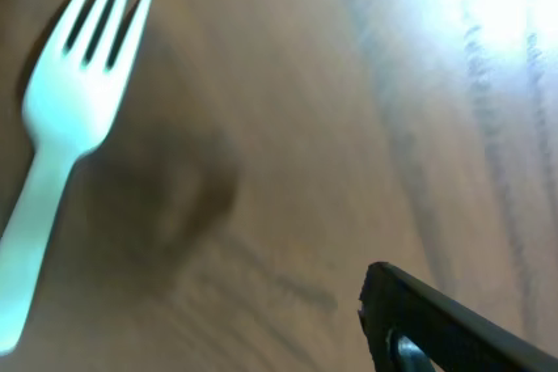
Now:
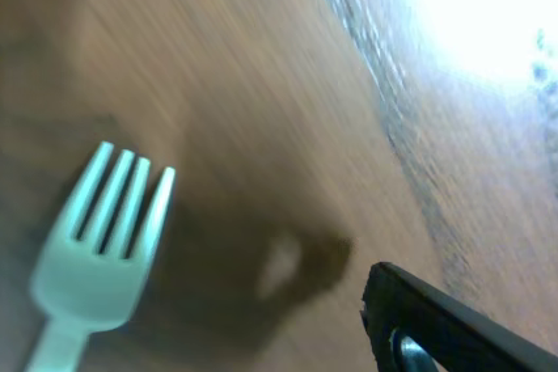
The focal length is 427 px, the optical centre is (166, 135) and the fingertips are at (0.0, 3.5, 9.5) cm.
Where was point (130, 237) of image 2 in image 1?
[112, 51]
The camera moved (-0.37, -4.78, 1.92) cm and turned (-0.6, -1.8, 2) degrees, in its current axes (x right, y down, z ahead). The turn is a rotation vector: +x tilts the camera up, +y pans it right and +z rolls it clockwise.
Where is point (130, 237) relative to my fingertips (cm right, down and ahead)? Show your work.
Same point in image 1: (112, 51)
Lens distortion: small
Corrected for the turn = (112, 51) rotated by (0.6, 1.8, -2) degrees = (123, 48)
Parallax in y = 48 - 237 = -189 px
Pixels from centre = 48 - 135 = -87 px
Depth = (focal length × move down - pixels from centre × move ahead) / parallax = (427 × (-4.78) - (-87) × 1.92) / (-189) = (-2041.06 - (-167.04)) / (-189) = -1874.02 / (-189) = 9.9 cm
Right of the camera = (x - centre x) × depth / focal length = (130 - 166) × 9.9 / 427 = -0.8 cm
Down from the camera = (y - centre y) × depth / focal length = (237 - 135) × 9.9 / 427 = 2.4 cm
Offset = (right, down, depth) - fingertips = (-0.8, 2.4, 9.9) - (0.0, 3.5, 9.5) = (-0.8, -1.1, 0.4) cm
Would closing now pinch that exact spot? maybe
